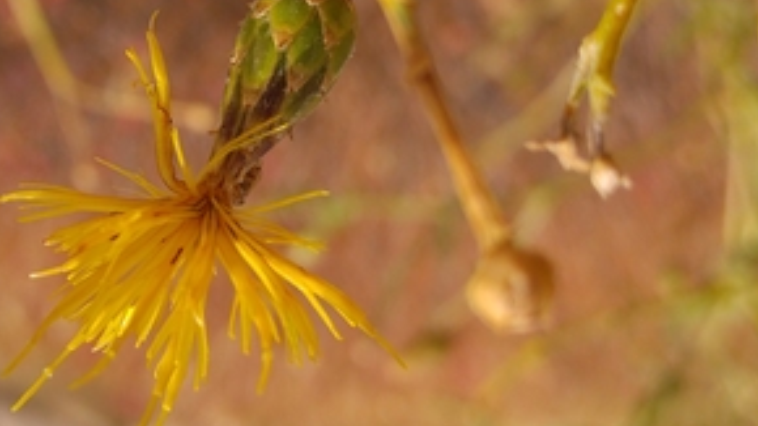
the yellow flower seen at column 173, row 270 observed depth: 0.093 meters.
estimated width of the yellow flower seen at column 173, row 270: 0.022 meters.
